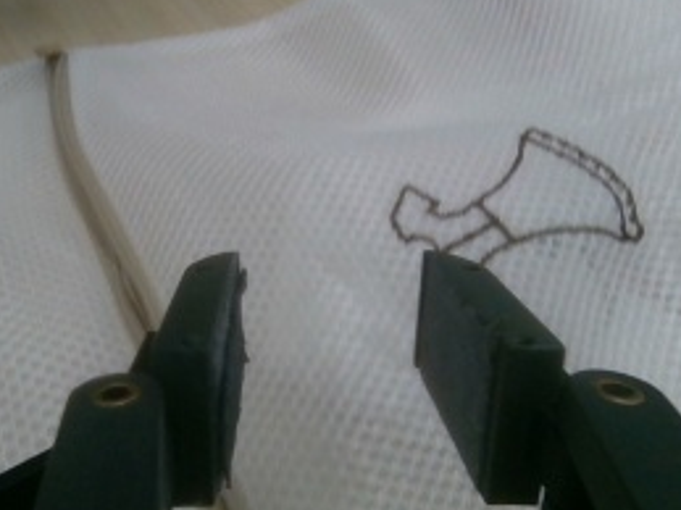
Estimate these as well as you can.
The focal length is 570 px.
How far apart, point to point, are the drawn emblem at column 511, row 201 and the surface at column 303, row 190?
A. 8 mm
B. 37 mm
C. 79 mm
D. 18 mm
C
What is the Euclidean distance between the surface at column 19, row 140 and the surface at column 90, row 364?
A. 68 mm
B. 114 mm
B
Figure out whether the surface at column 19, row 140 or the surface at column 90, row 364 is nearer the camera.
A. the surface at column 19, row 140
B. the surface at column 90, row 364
B
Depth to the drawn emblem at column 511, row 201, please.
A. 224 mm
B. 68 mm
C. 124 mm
A
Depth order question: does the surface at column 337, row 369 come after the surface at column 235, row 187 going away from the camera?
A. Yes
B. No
B
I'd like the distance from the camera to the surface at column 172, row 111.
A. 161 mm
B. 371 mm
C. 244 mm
C
